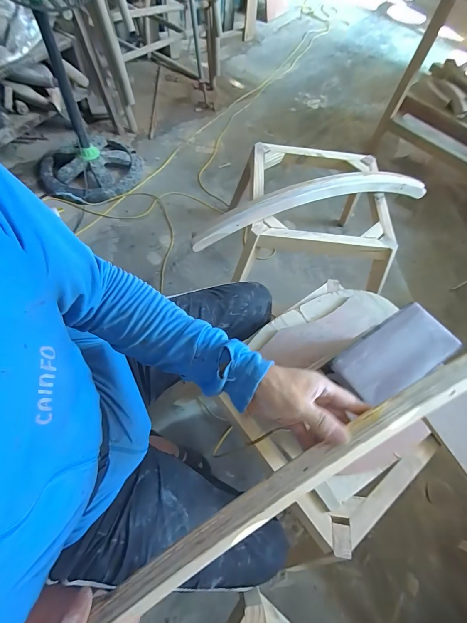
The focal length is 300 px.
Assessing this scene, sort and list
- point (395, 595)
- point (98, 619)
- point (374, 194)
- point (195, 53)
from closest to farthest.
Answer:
point (98, 619) → point (395, 595) → point (374, 194) → point (195, 53)

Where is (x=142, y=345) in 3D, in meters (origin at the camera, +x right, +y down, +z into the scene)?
(-0.110, 0.041, 0.366)

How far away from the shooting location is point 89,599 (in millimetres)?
313

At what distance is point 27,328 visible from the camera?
20.9cm

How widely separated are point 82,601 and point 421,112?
2.174 meters

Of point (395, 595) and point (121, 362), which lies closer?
point (121, 362)

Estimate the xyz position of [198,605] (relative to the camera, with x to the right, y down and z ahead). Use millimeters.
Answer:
(-91, 763, 787)

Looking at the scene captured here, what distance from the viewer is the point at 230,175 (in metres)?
1.647

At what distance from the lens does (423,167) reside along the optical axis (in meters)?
1.846

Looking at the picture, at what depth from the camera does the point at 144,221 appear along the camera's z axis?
4.489 ft

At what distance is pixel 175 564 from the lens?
301 mm

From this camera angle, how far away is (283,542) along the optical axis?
0.538m

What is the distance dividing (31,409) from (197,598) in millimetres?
906

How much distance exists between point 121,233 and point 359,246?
0.999m

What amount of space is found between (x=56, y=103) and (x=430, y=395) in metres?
1.765

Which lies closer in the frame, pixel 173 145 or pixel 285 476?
pixel 285 476

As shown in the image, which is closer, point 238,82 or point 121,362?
point 121,362

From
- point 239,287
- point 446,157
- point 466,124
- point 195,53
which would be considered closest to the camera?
point 239,287

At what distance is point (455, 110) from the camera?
1.497m

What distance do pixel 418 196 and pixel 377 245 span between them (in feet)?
1.262

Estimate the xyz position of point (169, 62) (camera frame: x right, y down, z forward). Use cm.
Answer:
(-43.0, -166.6, 203.0)

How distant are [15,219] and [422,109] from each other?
79.76 inches

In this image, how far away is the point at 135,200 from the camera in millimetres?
1449
